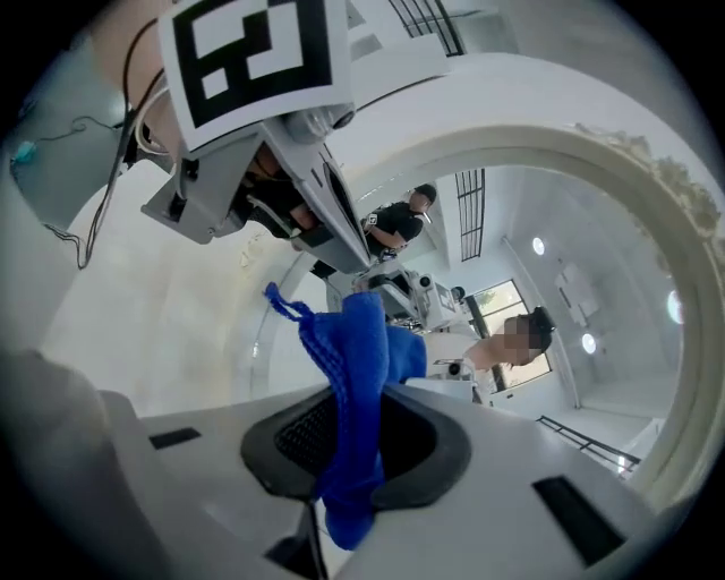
Work out how far the surface at (449, 145) is from the surface at (436, 408).
[1] 1.666 m [2] 0.925 m [3] 0.285 m [4] 0.513 m
3
Which one is closer up, the surface at (232, 222) or the surface at (400, 193)?
[1] the surface at (232, 222) [2] the surface at (400, 193)
1
How far away does the surface at (436, 408) sit from the point where this was shot?
[1] 0.061 m [2] 0.043 m
1
what is distance of the surface at (351, 386) to the camera
[1] 0.011 m [2] 0.043 m [3] 0.022 m [4] 0.083 m
4
I want to know how far the surface at (454, 147) is from the camera.
[1] 0.173 m [2] 0.056 m [3] 0.098 m [4] 0.032 m
1
Can you tell how far the surface at (298, 274) is from the camera?
[1] 0.062 m [2] 0.133 m [3] 0.283 m
3
Estimate, in the real 3D scene, the distance from the surface at (400, 193) to the surface at (454, 147).
[1] 0.103 m [2] 0.208 m
1
Say how far the surface at (232, 222) is from the surface at (351, 386).
[1] 0.014 m [2] 0.058 m [3] 0.029 m [4] 0.117 m
4
